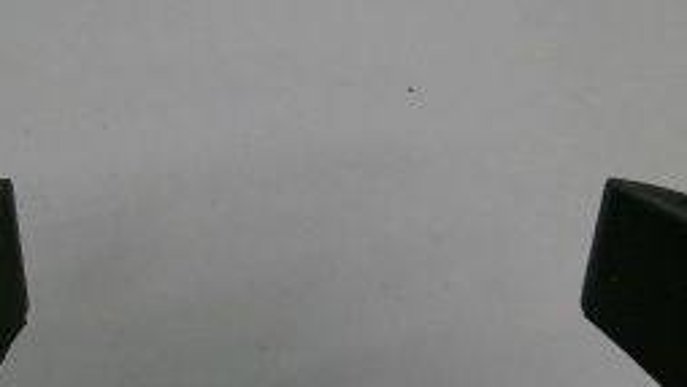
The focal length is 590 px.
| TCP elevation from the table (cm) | 3.5 |
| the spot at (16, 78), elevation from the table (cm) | 0.0 |
